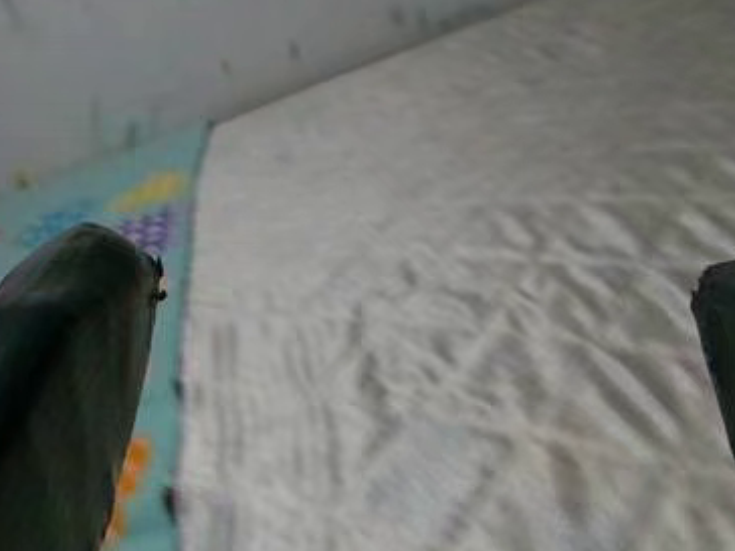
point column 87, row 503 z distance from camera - 8 cm.
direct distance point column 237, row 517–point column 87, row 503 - 50 cm.
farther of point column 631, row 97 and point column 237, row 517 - Point column 631, row 97.
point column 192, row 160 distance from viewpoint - 123 cm.
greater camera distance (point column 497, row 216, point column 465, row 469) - Point column 497, row 216.
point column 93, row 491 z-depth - 8 cm.
